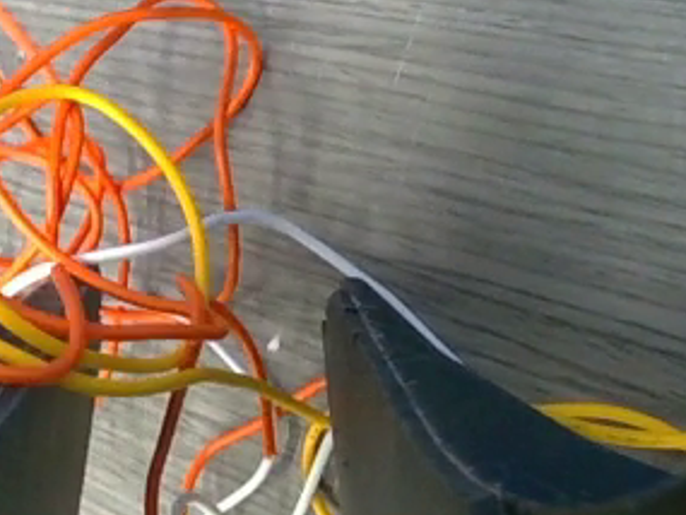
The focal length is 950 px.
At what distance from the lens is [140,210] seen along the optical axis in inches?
6.81

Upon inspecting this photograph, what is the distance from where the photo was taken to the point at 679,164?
0.421 ft

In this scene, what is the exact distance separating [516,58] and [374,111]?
0.077 ft

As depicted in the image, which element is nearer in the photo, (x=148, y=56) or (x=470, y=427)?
(x=470, y=427)

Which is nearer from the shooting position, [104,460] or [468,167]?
[468,167]

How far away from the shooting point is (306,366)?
15.9 cm

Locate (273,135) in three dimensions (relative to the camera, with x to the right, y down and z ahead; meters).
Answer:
(-0.012, -0.020, 0.157)

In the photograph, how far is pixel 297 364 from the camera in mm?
160

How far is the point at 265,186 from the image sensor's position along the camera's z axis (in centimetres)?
15.9

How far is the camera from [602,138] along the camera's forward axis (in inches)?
5.21

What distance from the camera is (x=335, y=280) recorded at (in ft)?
0.508

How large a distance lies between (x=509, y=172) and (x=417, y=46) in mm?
24

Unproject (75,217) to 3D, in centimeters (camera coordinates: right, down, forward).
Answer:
(-5.2, -0.8, 18.0)

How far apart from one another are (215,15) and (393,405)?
0.084 m

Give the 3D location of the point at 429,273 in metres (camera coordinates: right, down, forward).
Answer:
(0.013, 0.002, 0.147)

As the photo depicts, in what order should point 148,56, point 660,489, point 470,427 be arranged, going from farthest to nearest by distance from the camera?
1. point 148,56
2. point 470,427
3. point 660,489

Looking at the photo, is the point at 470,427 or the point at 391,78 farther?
the point at 391,78

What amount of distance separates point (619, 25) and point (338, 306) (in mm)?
55

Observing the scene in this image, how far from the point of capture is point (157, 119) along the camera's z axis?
0.554ft

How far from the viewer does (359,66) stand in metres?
0.148

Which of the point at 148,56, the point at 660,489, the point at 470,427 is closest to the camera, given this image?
the point at 660,489

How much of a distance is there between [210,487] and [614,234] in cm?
8.5

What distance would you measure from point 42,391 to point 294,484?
6.6 cm
